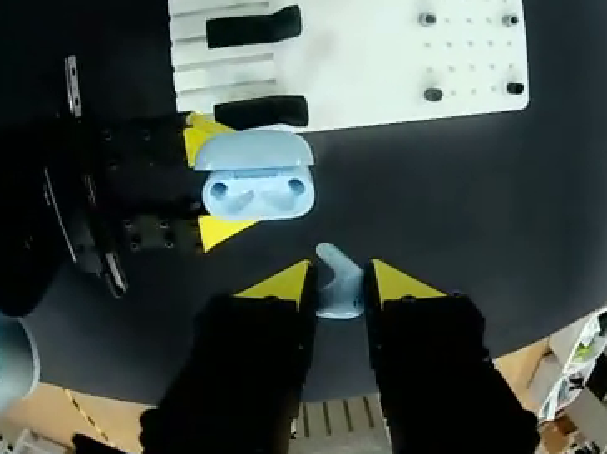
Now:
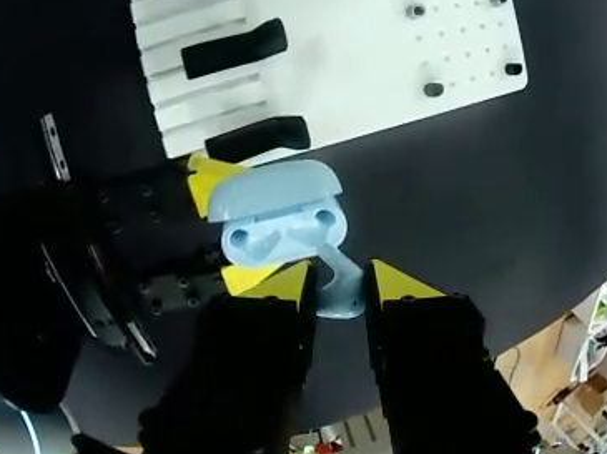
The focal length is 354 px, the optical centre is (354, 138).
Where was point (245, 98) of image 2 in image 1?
[257, 74]
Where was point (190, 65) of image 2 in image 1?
[212, 36]
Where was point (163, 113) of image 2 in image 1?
[181, 76]
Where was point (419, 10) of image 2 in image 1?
[431, 19]
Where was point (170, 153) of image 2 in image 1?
[179, 111]
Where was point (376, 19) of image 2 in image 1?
[388, 20]
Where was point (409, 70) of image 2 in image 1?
[413, 73]
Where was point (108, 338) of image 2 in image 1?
[87, 265]
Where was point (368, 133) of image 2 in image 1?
[365, 125]
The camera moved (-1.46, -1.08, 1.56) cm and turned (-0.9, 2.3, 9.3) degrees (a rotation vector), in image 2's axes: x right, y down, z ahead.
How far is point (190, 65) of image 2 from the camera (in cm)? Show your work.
Match in image 1: (212, 36)
Lens distortion: too large to triangulate
Depth by eye ≈ 19.3 cm
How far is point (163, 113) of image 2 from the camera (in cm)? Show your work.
Match in image 1: (181, 76)
Lens distortion: too large to triangulate
Depth by eye ≈ 21.5 cm
